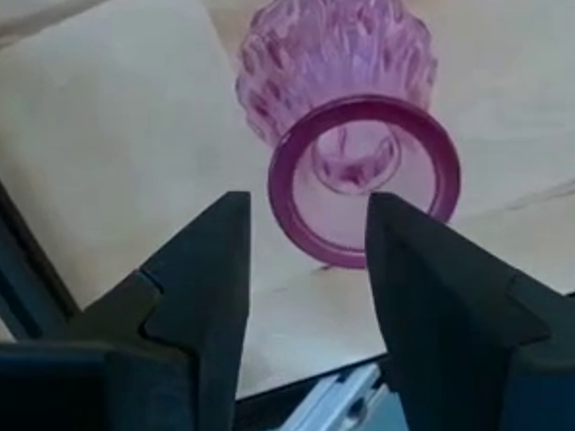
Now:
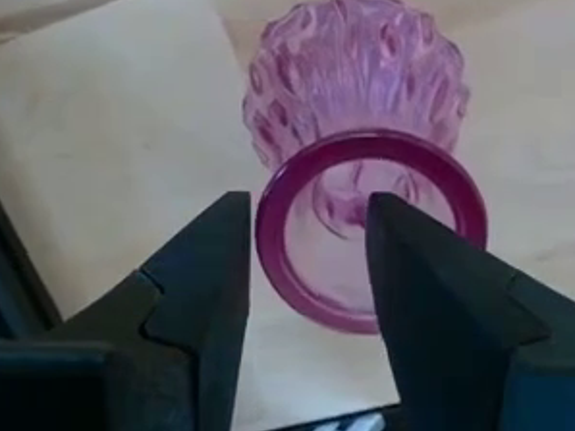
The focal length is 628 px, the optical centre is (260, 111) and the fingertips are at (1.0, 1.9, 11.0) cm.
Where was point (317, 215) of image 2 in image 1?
[317, 176]
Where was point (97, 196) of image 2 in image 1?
[104, 185]
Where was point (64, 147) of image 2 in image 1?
[69, 143]
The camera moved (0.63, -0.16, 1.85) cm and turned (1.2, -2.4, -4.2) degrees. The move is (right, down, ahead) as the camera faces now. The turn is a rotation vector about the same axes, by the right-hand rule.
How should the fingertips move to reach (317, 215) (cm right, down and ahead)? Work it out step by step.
Same point in image 1: (317, 176)
Lens distortion: small
Without the rotation = (317, 176) rotated by (-1.2, 2.4, 4.2) degrees = (338, 195)
Shift in x = 338 - 317 = 21 px
Pixels from centre = 338 - 260 = 78 px
Depth = (focal length * move right - pixels from centre * move ahead) / shift = (628 * 0.63 - 78 * 1.85) / 21 = (395.64 - 144.3) / 21 = 251.34 / 21 = 12.0 cm
Right of the camera = (x - centre x) * depth / focal length = (317 - 260) * 12.0 / 628 = 1.1 cm
Down from the camera = (y - centre y) * depth / focal length = (215 - 111) * 12.0 / 628 = 2.0 cm
From the fingertips = (right, down, depth) - fingertips = (1.1, 2.0, 12.0) - (1.0, 1.9, 11.0) = (0.1, 0.1, 1.0) cm
Would closing now pinch that exact spot? maybe
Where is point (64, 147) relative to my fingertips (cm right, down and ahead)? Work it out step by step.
Same point in image 1: (69, 143)
Lens distortion: small
Without the rotation = (69, 143) rotated by (-1.2, 2.4, 4.2) degrees = (95, 143)
Shift in x = 95 - 64 = 31 px
Pixels from centre = 95 - 260 = -165 px
Depth = (focal length * move right - pixels from centre * move ahead) / shift = (628 * 0.63 - (-165) * 1.85) / 31 = (395.64 - (-305.25)) / 31 = 700.89 / 31 = 22.6 cm
Right of the camera = (x - centre x) * depth / focal length = (64 - 260) * 22.6 / 628 = -7.1 cm
Down from the camera = (y - centre y) * depth / focal length = (147 - 111) * 22.6 / 628 = 1.3 cm
From the fingertips = (right, down, depth) - fingertips = (-7.1, 1.3, 22.6) - (1.0, 1.9, 11.0) = (-8.1, -0.6, 11.6) cm
Would closing now pinch that exact spot? no
